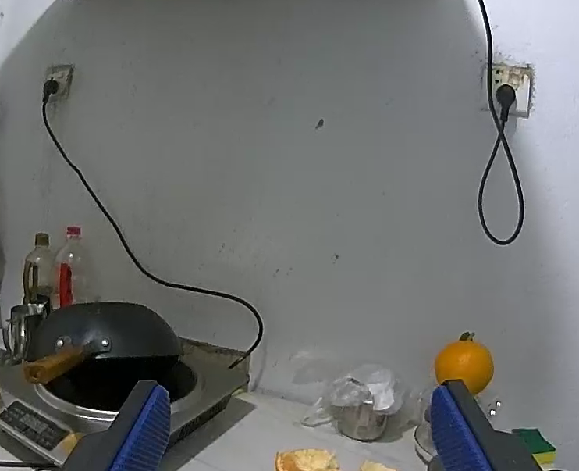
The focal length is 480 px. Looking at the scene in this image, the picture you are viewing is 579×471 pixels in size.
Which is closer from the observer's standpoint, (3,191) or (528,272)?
(528,272)

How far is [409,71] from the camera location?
2.678 feet

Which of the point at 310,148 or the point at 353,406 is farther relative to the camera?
the point at 310,148

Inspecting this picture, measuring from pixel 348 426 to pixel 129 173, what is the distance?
689 mm

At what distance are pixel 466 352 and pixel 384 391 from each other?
15.2 centimetres

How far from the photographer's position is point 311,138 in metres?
0.880

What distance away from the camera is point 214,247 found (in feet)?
3.127

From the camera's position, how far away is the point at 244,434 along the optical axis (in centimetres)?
76.1

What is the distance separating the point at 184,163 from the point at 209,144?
0.067 metres

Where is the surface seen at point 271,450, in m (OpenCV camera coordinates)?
(-0.031, 0.343, 0.717)

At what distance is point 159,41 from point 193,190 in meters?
0.345

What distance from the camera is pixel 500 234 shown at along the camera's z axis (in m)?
0.786

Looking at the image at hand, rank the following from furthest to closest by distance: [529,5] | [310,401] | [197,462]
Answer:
[310,401], [529,5], [197,462]

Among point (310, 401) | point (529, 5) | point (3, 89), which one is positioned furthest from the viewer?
point (3, 89)

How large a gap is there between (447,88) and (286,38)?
32.2 centimetres

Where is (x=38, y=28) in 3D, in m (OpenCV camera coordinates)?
(-0.675, -0.563, 1.084)

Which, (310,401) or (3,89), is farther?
(3,89)

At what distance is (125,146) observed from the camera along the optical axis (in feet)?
3.302

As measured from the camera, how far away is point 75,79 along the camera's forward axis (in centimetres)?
104.6

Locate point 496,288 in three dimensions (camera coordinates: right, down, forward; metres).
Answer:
(0.367, 0.091, 0.793)

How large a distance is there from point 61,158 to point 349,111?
697mm

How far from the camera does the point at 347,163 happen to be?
86.2cm

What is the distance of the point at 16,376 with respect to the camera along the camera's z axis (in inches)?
26.10
